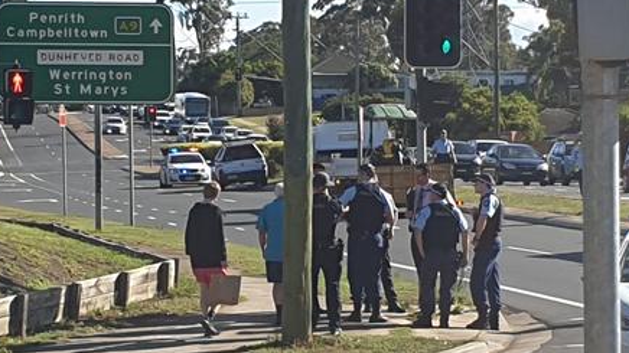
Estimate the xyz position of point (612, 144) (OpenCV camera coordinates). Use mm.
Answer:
(1485, -158, 6883)

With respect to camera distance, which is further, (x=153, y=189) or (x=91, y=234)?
(x=153, y=189)

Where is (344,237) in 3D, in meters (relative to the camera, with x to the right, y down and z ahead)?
(0.65, 1.34, 30.62)

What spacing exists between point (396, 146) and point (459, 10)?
64.6 ft

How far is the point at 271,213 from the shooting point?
1616cm

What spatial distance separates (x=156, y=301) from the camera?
731 inches

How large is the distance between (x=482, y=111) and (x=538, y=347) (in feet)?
189

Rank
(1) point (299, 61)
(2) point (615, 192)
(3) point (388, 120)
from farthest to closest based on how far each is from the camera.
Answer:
(3) point (388, 120) → (1) point (299, 61) → (2) point (615, 192)

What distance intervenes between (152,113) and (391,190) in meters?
22.0

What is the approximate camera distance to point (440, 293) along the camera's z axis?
16.7m

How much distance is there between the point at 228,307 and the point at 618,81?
39.1 ft

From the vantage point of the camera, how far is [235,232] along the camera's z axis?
32.8m

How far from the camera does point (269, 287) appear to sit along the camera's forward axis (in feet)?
68.6

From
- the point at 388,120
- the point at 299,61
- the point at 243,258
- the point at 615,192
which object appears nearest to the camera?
the point at 615,192

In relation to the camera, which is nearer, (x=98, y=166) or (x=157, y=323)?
(x=157, y=323)

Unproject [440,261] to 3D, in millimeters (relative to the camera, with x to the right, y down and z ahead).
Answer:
(1494, 1007, 16388)

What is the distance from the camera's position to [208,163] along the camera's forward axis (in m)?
63.8

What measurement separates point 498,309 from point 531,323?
117 cm

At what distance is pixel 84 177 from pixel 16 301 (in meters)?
53.1

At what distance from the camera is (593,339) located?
696 centimetres

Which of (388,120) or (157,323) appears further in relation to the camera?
(388,120)

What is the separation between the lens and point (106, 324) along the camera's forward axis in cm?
1659

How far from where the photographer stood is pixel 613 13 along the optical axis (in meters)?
6.78
